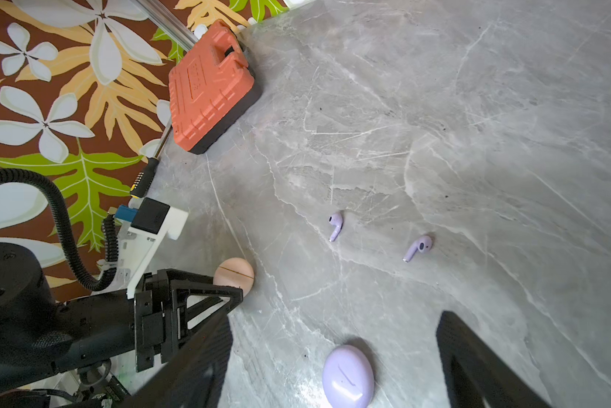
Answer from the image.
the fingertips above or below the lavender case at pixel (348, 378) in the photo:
above
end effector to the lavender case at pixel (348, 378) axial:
6.4 cm
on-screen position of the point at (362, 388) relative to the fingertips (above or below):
below
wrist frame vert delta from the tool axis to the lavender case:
15.3 cm down
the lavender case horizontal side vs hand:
right
